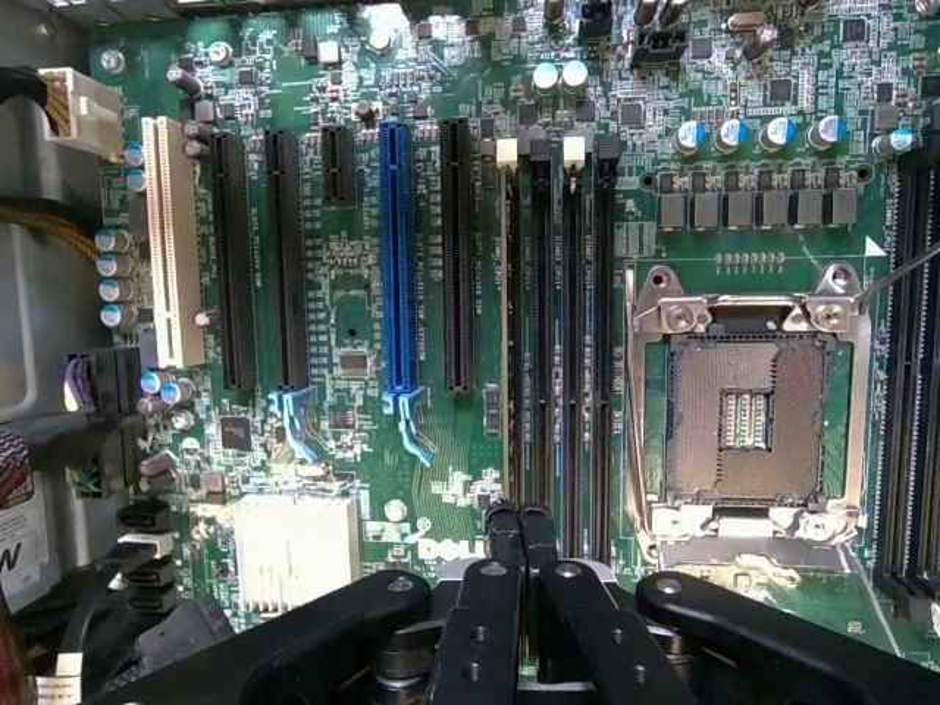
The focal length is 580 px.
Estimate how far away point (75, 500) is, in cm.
21.6
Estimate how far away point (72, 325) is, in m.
0.208
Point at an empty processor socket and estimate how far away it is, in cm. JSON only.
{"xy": [743, 420], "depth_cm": 19.3}
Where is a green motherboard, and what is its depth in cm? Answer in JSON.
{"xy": [442, 547], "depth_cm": 21.3}
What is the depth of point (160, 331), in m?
0.201
